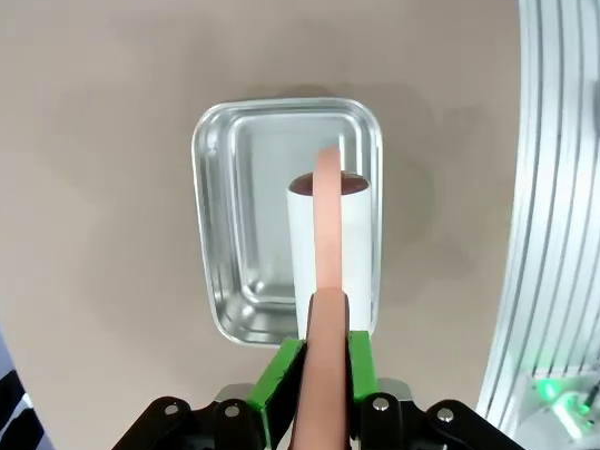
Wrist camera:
Is the robot base rail at column 587, row 252 farther from the camera than the pan at column 239, row 198, or is it the other way around?
Answer:
the robot base rail
What's the distance to point column 598, row 437 from the camera position in inches?
Answer:
16.5 inches
I want to know how far the roller at column 356, row 242 is from the camera. Answer in inches.
Answer:
7.6 inches
Along the viewing direction, how far away is point column 135, row 394 in inches?
Answer:
16.4 inches
